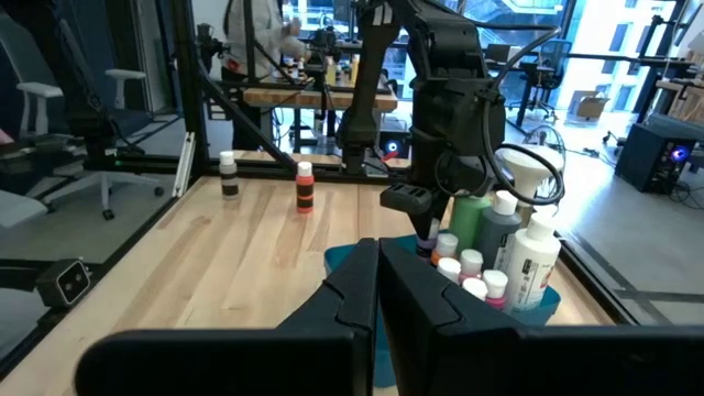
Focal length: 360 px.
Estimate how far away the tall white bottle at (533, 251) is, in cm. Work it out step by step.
True size ≈ 11.5 cm
Endpoints: (516, 311), (545, 215)
Size in pixels = sqrt((545 - 516)^2 + (311 - 215)^2) = 100 px
Distance from the camera = focal length * true size / size in pixels = 360 * 11.5 / 100 = 41.4 cm
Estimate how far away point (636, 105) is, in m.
3.76
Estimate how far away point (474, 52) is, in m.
0.40
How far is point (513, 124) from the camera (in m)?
4.08
